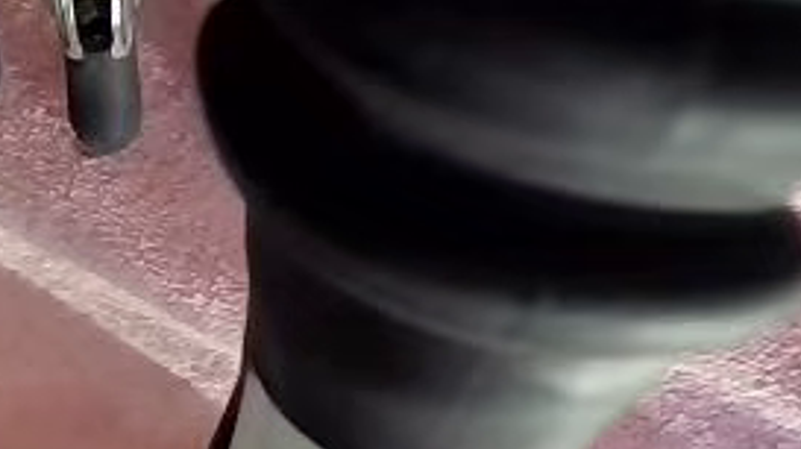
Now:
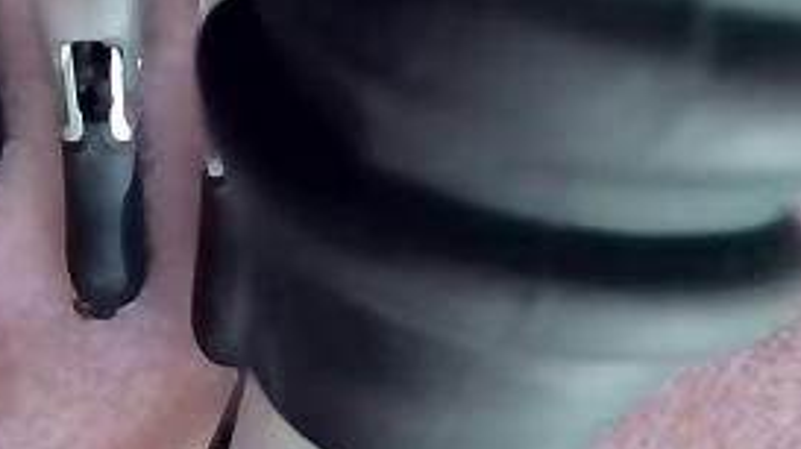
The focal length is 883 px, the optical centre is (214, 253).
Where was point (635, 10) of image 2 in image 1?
on the gripper
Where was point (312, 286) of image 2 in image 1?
on the gripper
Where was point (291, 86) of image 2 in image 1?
on the gripper
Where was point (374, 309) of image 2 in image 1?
on the gripper
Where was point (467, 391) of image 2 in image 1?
on the gripper
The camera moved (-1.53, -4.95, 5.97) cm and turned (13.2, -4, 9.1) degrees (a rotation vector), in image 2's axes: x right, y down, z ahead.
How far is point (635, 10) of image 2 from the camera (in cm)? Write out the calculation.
Match in image 1: it moves with the camera, so can't triangulate
Depth by eye: about 5.2 cm
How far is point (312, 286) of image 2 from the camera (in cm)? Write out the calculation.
Match in image 1: it moves with the camera, so can't triangulate
Depth by eye: about 6.6 cm
